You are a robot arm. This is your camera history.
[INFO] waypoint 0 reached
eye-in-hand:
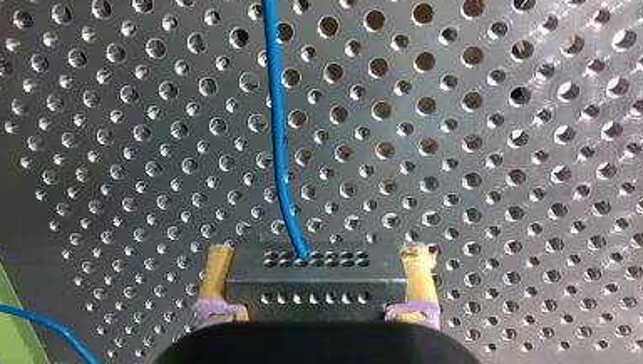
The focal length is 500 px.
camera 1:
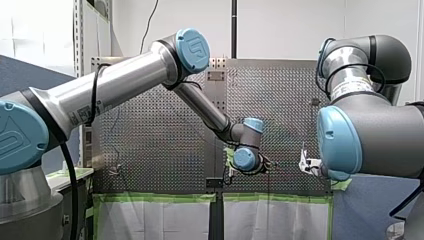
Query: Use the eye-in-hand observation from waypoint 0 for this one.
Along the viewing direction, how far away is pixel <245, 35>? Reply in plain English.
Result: The range from the camera to pixel <245, 35> is 23.2 cm.
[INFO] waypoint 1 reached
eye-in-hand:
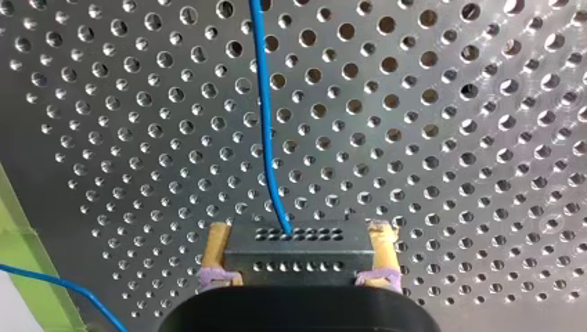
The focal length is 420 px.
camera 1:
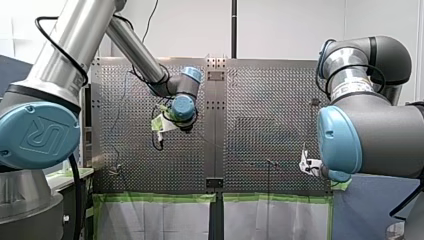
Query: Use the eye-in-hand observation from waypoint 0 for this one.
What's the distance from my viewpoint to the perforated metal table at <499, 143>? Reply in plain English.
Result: The perforated metal table at <499, 143> sits 24.0 cm from the camera.
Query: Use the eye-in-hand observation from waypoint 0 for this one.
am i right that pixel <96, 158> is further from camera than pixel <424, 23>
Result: Yes
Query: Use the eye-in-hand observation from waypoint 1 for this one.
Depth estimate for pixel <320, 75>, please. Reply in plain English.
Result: Pixel <320, 75> has a depth from the camera of 23.0 cm.
